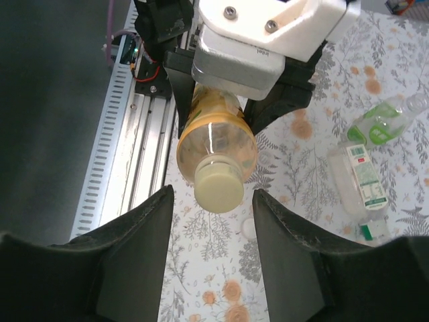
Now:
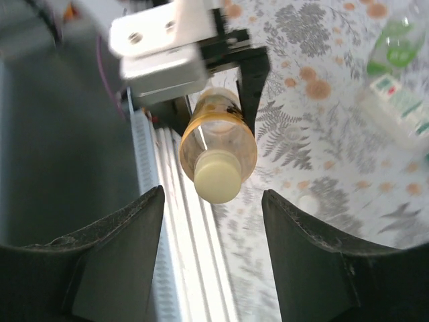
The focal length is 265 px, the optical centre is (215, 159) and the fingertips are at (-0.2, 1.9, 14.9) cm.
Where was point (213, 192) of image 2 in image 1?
[215, 202]
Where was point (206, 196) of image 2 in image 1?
[206, 205]
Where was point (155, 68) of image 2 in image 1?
[238, 58]
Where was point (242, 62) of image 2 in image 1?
[288, 87]
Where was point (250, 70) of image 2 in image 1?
[290, 98]
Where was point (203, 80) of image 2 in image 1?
[266, 92]
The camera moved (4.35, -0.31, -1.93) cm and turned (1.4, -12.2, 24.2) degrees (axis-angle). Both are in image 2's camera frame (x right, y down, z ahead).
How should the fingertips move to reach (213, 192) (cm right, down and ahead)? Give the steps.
In image 1: (215, 202)
Lens distortion: small
Without the rotation = (215, 202) rotated by (-1.4, 12.2, -24.2) degrees = (291, 194)
Shift in x = 291 - 213 = 78 px
Pixels from centre = 291 - 215 = 76 px
Depth = (focal length * move right - pixels from centre * move ahead) / shift = (265 * 4.35 - 76 * (-1.93)) / 78 = (1152.75 - (-146.68)) / 78 = 1299.43 / 78 = 16.7 cm
Right of the camera = (x - centre x) * depth / focal length = (213 - 215) * 16.7 / 265 = -0.1 cm
Down from the camera = (y - centre y) * depth / focal length = (192 - 159) * 16.7 / 265 = 2.1 cm
Offset = (right, down, depth) - fingertips = (-0.1, 2.1, 16.7) - (-0.2, 1.9, 14.9) = (0.1, 0.2, 1.8) cm
Between the fingers? maybe
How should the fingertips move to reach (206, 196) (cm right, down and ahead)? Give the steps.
In image 1: (206, 205)
Lens distortion: small
Without the rotation = (206, 205) rotated by (-1.4, 12.2, -24.2) degrees = (283, 200)
Shift in x = 283 - 206 = 77 px
Pixels from centre = 283 - 215 = 68 px
Depth = (focal length * move right - pixels from centre * move ahead) / shift = (265 * 4.35 - 68 * (-1.93)) / 77 = (1152.75 - (-131.24)) / 77 = 1283.99 / 77 = 16.7 cm
Right of the camera = (x - centre x) * depth / focal length = (206 - 215) * 16.7 / 265 = -0.6 cm
Down from the camera = (y - centre y) * depth / focal length = (196 - 159) * 16.7 / 265 = 2.3 cm
Offset = (right, down, depth) - fingertips = (-0.6, 2.3, 16.7) - (-0.2, 1.9, 14.9) = (-0.4, 0.4, 1.8) cm
Between the fingers? maybe
